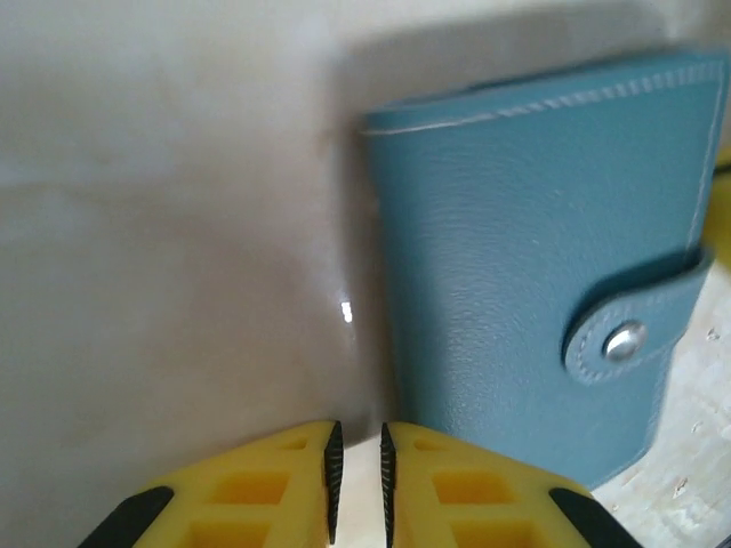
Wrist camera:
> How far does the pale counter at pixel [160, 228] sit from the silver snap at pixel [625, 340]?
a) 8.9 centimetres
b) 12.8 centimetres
a
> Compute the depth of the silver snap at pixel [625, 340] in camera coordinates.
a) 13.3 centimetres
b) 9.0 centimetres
b
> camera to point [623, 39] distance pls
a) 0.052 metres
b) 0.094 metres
b
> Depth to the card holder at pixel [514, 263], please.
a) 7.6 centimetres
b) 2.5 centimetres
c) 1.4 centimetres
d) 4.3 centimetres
a
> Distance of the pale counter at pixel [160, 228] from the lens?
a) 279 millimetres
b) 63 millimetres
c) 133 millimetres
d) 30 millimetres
b
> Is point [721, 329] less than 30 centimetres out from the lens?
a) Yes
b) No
a
